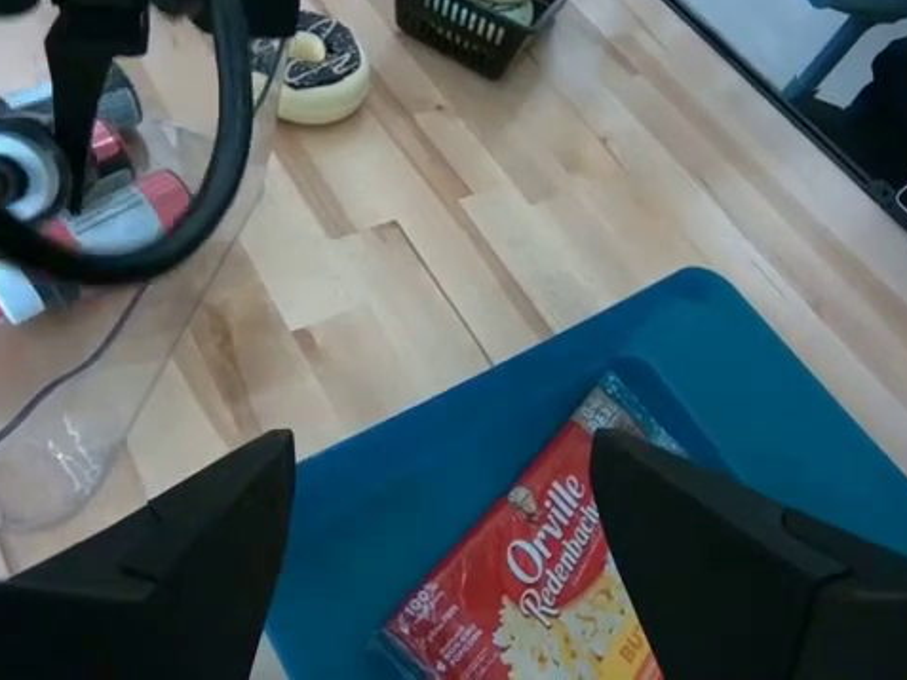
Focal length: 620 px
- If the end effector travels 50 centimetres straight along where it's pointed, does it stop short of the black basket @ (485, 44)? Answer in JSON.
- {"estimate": false}
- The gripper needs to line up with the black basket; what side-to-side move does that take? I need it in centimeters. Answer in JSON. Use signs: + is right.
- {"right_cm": 5.3}
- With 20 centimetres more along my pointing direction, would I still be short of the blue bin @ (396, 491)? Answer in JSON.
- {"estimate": false}
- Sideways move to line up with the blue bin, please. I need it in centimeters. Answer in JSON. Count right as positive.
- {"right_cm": -0.8}
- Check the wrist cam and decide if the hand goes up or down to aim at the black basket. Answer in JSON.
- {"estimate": "up"}
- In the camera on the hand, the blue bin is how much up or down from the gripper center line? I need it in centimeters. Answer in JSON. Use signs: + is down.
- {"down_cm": 10.1}
